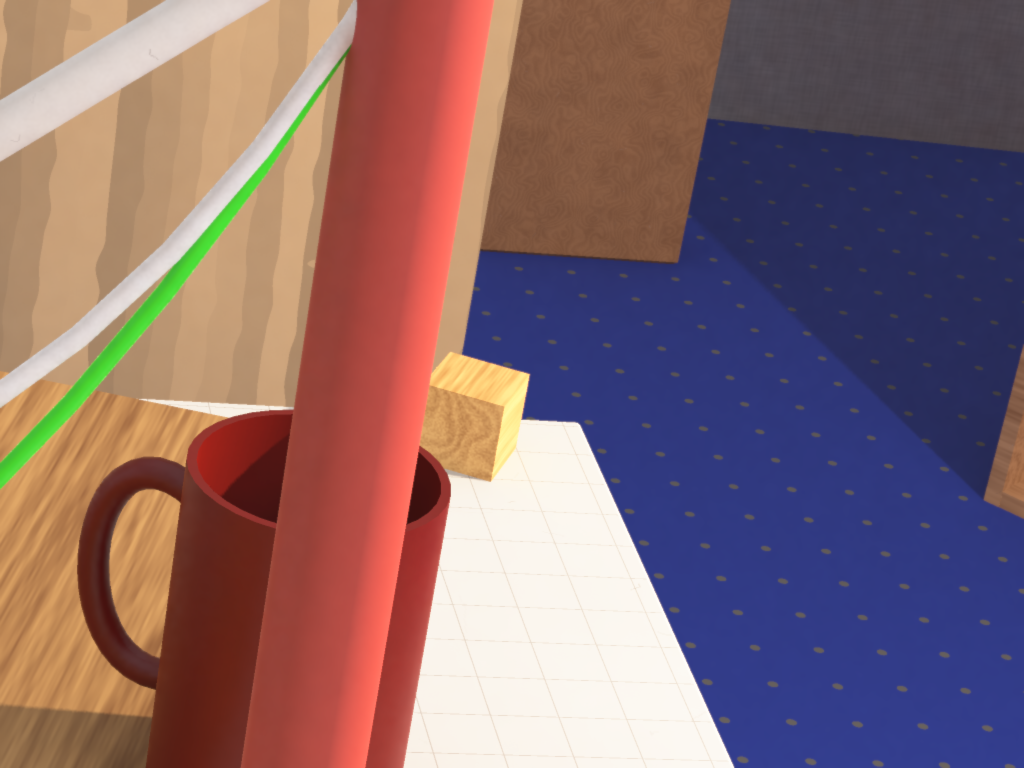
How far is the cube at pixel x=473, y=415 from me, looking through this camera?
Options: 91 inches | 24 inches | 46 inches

46 inches

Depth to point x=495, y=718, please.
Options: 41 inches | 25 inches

41 inches

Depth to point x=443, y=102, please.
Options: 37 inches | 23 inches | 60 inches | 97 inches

23 inches

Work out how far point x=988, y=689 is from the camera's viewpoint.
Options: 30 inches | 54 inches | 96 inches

96 inches

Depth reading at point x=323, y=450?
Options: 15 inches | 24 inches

24 inches

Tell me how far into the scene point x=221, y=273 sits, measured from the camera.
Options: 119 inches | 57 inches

57 inches

